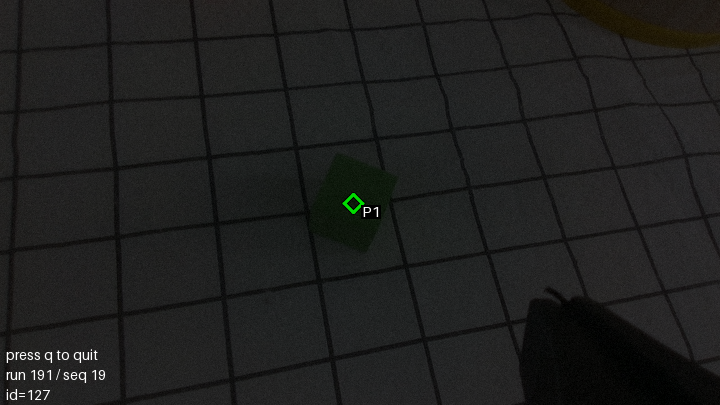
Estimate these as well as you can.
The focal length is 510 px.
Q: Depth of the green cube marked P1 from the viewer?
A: 25.1cm.
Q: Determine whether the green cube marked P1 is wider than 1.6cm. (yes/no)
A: Yes.
